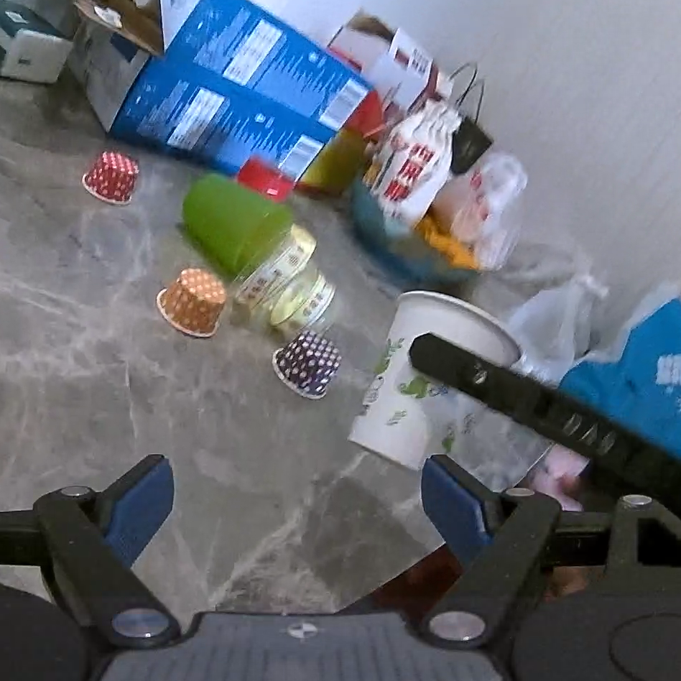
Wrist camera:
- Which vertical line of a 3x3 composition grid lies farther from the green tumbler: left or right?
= right
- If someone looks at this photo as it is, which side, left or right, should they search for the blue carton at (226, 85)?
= left
